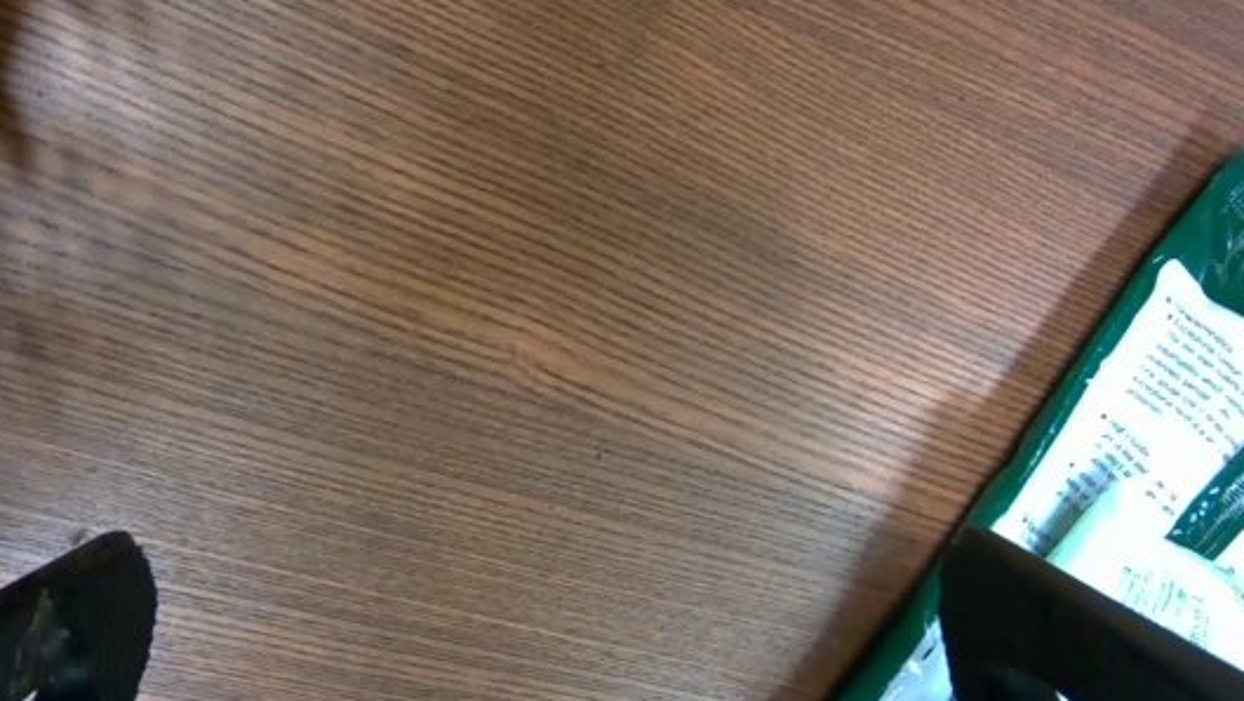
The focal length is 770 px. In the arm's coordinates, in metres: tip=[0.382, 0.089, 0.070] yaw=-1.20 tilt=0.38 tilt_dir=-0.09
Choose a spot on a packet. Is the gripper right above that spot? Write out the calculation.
Packet: at (1176, 382)
Going straight down, the gripper lands at: (481, 404)
Error right in the image ≈ 0.179 m
Error up in the image ≈ 0.002 m
Image right, in the arm's axes = (cos(yaw), sin(yaw)) = (cos(-1.20), sin(-1.20)) = (0.362, -0.932)
Image up, in the arm's axes = (-sin(yaw), cos(yaw)) = (0.932, 0.362)
Move = error right × image right + error up × image up = 0.179 × (0.362, -0.932) + 0.002 × (0.932, 0.362) = (0.067, -0.166) m
Goal = tip + move = (0.382, 0.089) + (0.067, -0.166) = (0.449, -0.077) m
Length of the move = √(0.067² + (-0.166)²) = 0.179 m
Lined up (within 0.02 m)? 0.179 ≥ 0.02, so no
